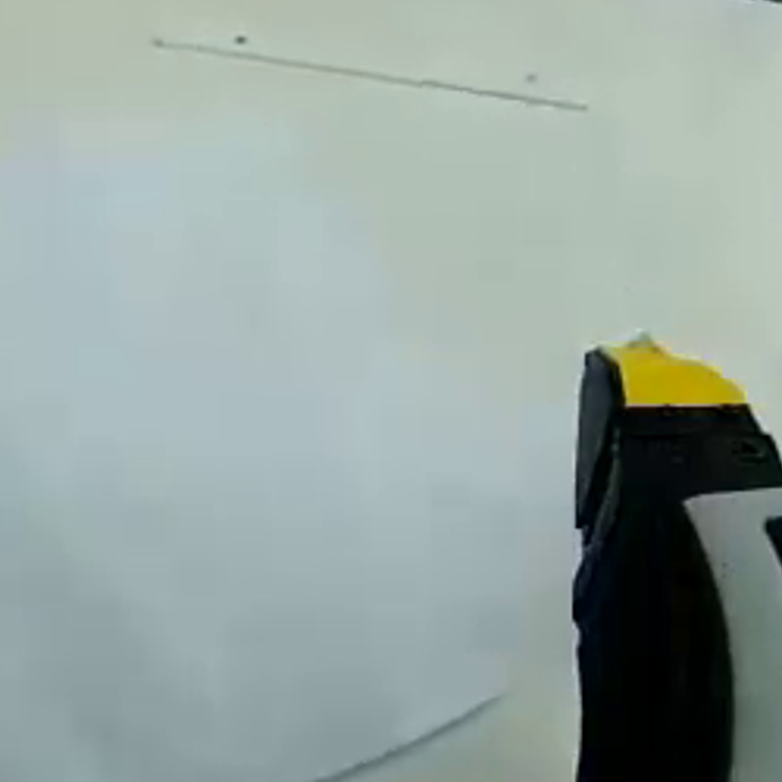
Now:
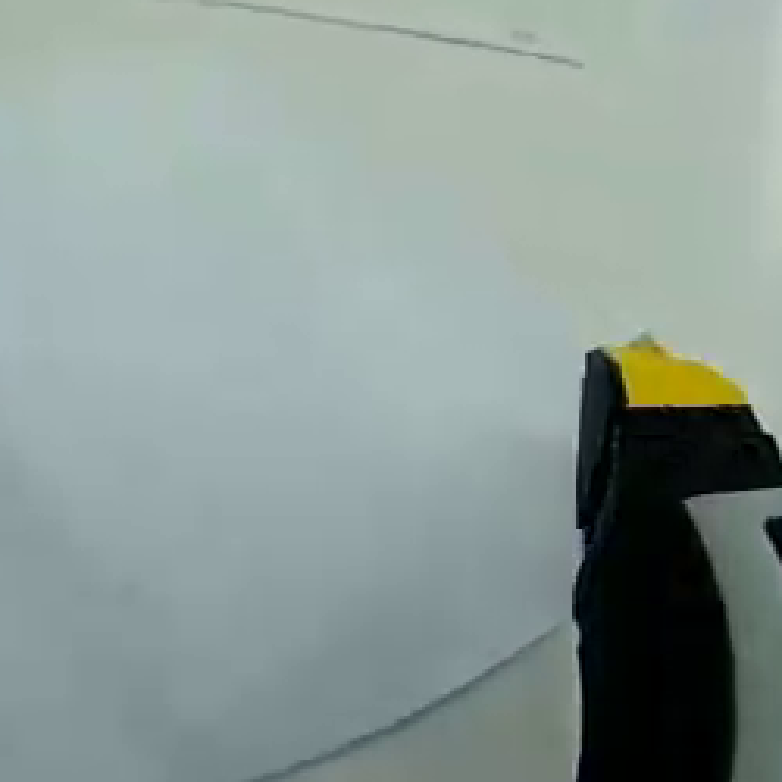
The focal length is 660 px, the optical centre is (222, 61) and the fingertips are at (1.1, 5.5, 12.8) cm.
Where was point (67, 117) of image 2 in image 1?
[81, 179]
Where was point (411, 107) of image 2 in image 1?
[420, 164]
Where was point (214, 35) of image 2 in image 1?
[225, 86]
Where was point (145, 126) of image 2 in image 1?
[157, 189]
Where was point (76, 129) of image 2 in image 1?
[90, 192]
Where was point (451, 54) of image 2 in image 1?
[462, 102]
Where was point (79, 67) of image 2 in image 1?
[94, 126]
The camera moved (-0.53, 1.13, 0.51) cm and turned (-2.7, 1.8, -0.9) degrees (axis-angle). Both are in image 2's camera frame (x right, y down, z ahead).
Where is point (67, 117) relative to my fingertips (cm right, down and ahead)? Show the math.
Match in image 1: (81, 179)
Lens distortion: too large to triangulate
Estimated depth ≈ 25.7 cm
Right of the camera ≈ -6.2 cm
Down from the camera ≈ 2.2 cm
From the fingertips = (right, down, depth) - fingertips = (-6.2, 2.2, 25.7) - (1.1, 5.5, 12.8) = (-7.3, -3.3, 12.9) cm
Would the fingertips close on that exact spot? no
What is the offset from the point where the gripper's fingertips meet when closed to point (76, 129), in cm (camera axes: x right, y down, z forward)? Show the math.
Match in image 1: (90, 192)
Lens distortion: too large to triangulate
Estimated depth ≈ 24.8 cm
Right of the camera = (x - centre x) × depth / focal length = (76 - 222) × 24.8 / 660 = -5.5 cm
Down from the camera = (y - centre y) × depth / focal length = (129 - 61) × 24.8 / 660 = 2.6 cm
From the fingertips = (right, down, depth) - fingertips = (-5.5, 2.6, 24.8) - (1.1, 5.5, 12.8) = (-6.6, -2.9, 12.0) cm
Would the fingertips close on that exact spot? no
